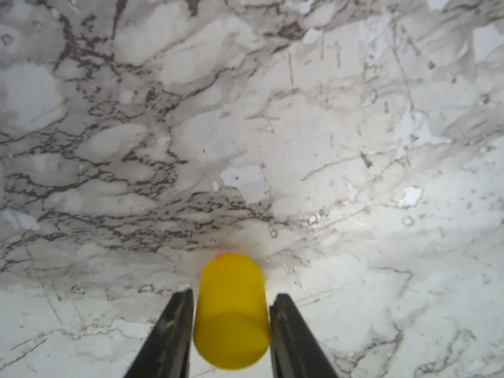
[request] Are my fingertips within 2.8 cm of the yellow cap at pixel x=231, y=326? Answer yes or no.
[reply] yes
